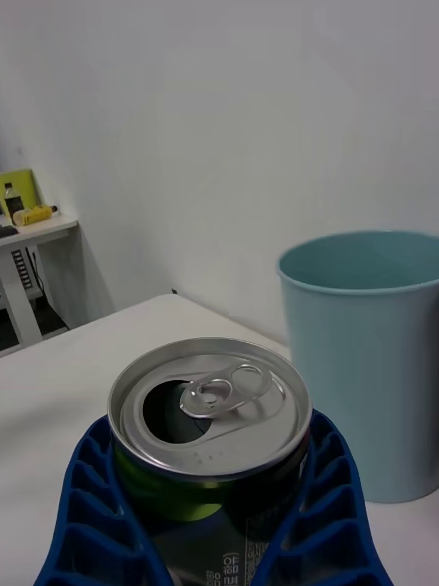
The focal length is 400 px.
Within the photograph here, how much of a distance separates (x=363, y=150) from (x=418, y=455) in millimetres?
311

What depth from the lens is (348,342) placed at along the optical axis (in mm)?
313

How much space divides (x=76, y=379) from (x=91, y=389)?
53 mm

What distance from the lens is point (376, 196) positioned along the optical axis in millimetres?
437

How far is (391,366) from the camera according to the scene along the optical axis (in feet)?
1.019

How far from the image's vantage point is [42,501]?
434 millimetres

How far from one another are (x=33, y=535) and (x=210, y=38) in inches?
26.34

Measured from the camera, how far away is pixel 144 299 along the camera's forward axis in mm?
1190

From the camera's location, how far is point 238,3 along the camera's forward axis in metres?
0.501

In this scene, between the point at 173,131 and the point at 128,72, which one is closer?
the point at 173,131

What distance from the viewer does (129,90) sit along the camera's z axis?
82.7 cm

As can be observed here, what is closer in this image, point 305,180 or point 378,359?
point 378,359

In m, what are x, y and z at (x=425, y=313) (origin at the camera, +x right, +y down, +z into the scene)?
(0.152, 0.015, 0.292)

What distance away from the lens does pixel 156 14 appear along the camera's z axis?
0.654 metres

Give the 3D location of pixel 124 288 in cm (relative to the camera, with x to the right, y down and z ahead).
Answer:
(-32.2, -1.6, 132.6)

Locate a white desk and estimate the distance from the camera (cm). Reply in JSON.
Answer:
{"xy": [13, 239], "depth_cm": 140.5}

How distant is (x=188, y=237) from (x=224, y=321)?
197 millimetres

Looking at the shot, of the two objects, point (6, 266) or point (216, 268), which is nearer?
point (216, 268)
